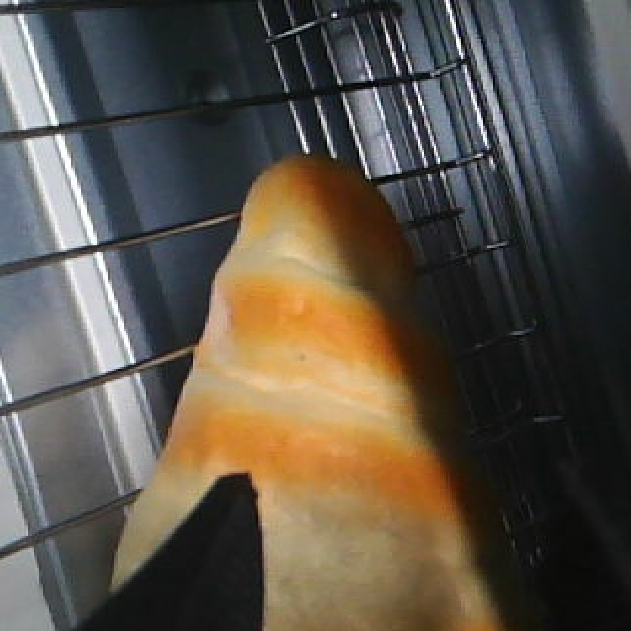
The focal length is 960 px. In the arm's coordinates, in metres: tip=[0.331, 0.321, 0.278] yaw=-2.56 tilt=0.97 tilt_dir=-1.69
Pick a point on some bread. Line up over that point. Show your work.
Bread: at (318, 389)
Going straight down, the gripper lands at: (26, 577)
Gap right in the image ~ 0.020 m
Gap up in the image ~ 0.029 m
Image right, in the arm's axes = (cos(yaw), sin(yaw)) = (cos(-2.56), sin(-2.56)) = (-0.836, -0.549)
Image up, in the arm's axes = (-sin(yaw), cos(yaw)) = (0.549, -0.836)
Move = gap right * image right + gap up * image up = 0.020 * (-0.836, -0.549) + 0.029 * (0.549, -0.836) = (-0.001, -0.035) m
New position = tip + move = (0.331, 0.321) + (-0.001, -0.035) = (0.330, 0.286) m
Distance to move = sqrt((-0.001)**2 + (-0.035)**2) = 0.035 m
Lined up before the move (within 0.02 m)? 0.035 >= 0.02, so no
